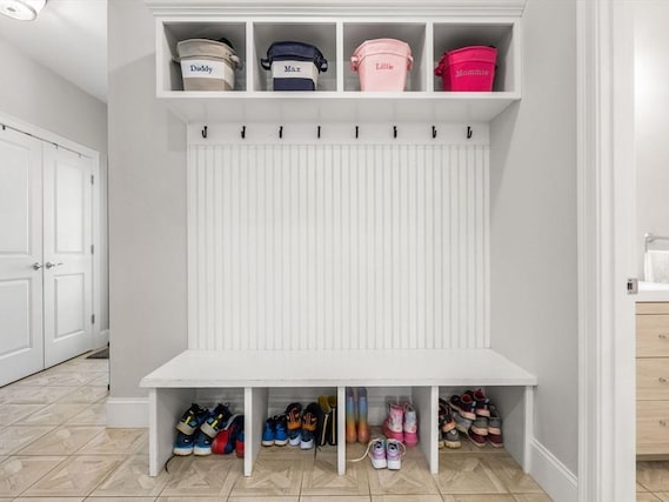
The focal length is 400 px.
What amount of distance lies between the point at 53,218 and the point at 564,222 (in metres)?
3.89

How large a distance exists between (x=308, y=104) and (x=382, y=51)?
1.35ft

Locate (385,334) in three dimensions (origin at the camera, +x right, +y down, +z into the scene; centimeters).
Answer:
(28, 46, 219)

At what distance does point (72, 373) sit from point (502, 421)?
327 centimetres

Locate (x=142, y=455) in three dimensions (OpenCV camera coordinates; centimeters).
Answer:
(-91, 97, 191)

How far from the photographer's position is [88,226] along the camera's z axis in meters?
4.00

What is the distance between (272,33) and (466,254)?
1516mm

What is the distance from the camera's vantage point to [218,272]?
7.21 feet

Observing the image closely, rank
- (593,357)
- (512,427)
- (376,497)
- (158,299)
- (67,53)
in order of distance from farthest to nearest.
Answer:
(67,53) → (158,299) → (512,427) → (376,497) → (593,357)

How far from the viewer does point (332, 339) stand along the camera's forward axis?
2.19m

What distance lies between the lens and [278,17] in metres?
1.81

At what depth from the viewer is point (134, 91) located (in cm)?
222

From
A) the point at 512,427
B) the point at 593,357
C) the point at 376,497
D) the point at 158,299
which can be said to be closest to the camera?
the point at 593,357

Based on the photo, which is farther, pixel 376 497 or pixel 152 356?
pixel 152 356

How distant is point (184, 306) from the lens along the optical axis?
222cm

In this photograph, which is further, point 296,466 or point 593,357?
point 296,466

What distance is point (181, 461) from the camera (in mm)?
1858

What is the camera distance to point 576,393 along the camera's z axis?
4.64ft

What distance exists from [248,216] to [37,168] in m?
2.33

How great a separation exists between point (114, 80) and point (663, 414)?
3.16m

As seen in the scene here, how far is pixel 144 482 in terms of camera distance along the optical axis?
5.54 feet

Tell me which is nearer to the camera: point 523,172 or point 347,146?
point 523,172

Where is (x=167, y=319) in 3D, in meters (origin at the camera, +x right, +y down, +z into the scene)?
(-0.93, 0.38, 2.22)
